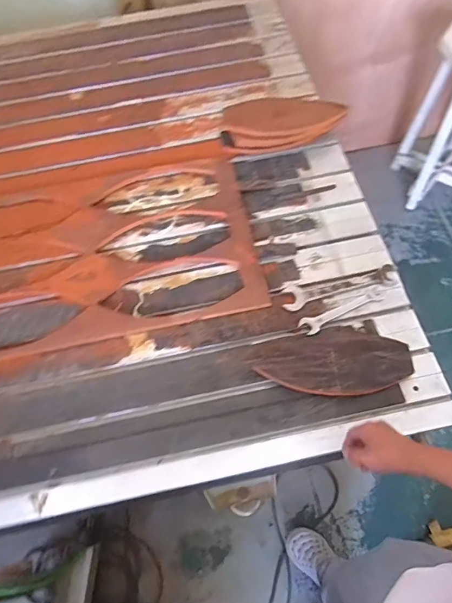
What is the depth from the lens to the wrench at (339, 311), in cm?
84.6
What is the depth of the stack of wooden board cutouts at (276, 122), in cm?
100.5
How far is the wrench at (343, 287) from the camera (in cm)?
87.3
